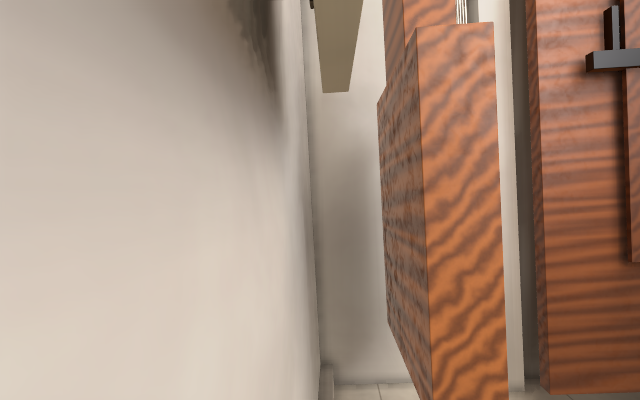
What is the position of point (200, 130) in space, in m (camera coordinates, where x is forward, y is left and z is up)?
(0.199, 0.072, 0.042)

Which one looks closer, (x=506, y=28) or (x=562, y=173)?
(x=562, y=173)

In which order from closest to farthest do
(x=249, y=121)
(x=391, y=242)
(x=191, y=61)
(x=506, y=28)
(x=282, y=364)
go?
(x=191, y=61) → (x=249, y=121) → (x=282, y=364) → (x=391, y=242) → (x=506, y=28)

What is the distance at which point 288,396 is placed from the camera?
46.5cm

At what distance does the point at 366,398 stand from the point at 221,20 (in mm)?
1199

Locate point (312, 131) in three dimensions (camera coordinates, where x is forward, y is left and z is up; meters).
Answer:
(1.174, 0.027, 0.243)

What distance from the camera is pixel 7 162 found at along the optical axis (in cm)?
7.9

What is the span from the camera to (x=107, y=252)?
0.11 m

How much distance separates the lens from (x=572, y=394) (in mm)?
1074

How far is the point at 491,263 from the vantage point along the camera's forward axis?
1.712 feet

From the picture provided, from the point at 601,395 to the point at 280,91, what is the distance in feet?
4.46

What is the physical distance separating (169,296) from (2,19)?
0.11 meters

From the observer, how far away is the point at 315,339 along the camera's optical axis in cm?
102.5

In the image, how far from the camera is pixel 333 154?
1.17 meters

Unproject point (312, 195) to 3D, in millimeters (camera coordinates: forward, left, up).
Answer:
(1181, 27, 16)

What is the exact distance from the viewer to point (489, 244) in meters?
0.52

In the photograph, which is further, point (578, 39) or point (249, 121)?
point (578, 39)

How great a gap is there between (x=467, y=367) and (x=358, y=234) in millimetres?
673

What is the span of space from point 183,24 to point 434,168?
1.400 ft

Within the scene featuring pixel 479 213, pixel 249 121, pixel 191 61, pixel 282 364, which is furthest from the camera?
pixel 479 213

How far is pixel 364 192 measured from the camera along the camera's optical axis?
117.3cm

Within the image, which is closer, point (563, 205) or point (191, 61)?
point (191, 61)

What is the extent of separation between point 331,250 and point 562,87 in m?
0.87
